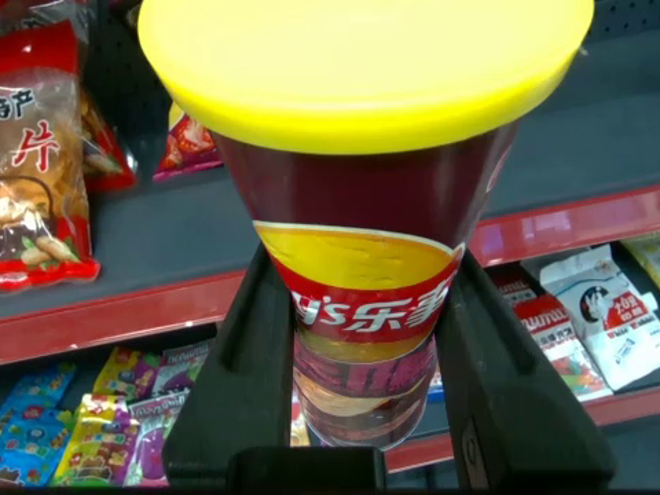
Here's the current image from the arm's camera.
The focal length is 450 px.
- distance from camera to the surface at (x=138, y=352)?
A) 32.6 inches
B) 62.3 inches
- A)
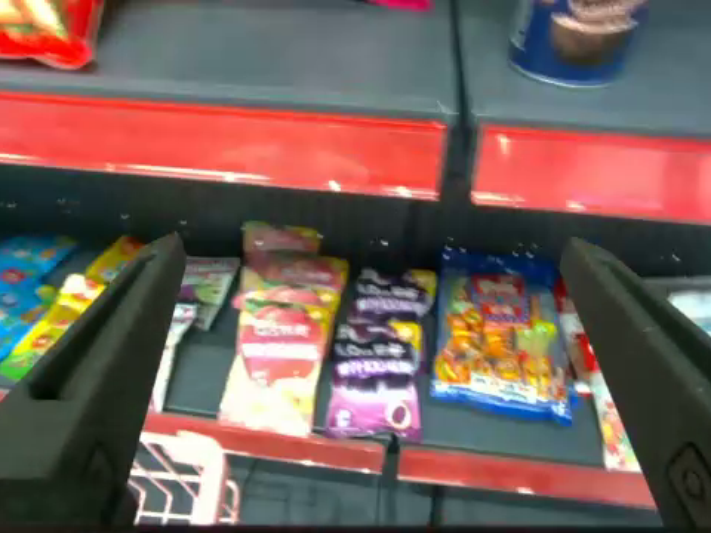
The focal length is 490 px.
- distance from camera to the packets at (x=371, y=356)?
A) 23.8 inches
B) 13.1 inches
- A)
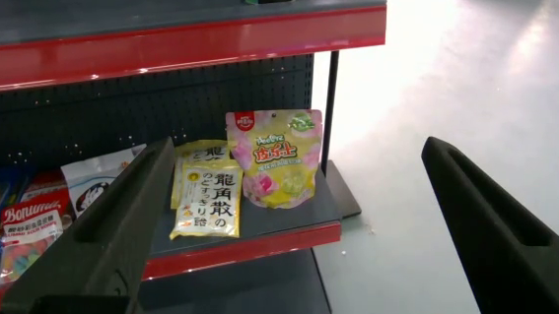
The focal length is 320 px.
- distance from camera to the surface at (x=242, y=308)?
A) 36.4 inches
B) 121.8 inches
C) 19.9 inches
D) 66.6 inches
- A)
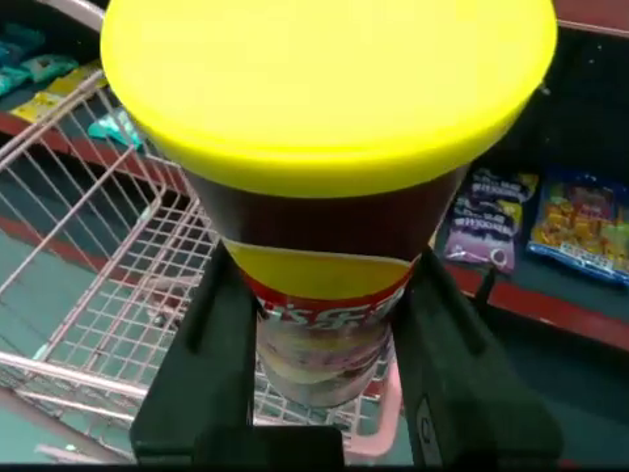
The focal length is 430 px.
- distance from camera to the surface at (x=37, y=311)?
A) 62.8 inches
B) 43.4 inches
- B)
